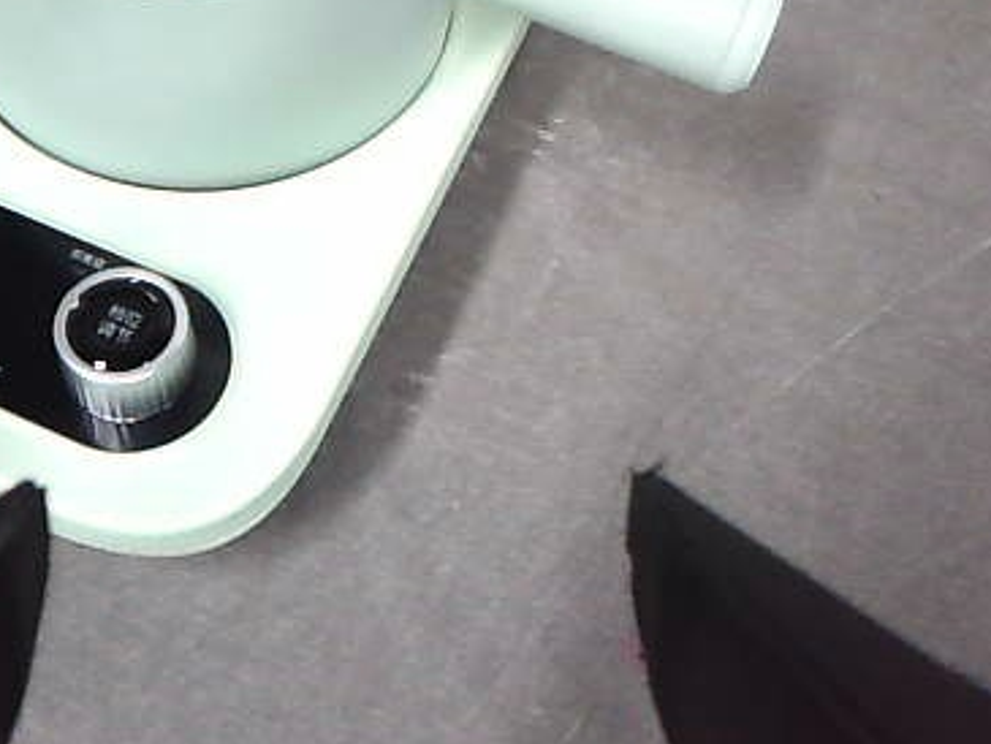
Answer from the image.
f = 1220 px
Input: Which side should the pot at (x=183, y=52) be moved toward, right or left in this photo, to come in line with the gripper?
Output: right
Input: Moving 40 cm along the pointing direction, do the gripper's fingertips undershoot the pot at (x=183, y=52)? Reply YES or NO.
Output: NO.
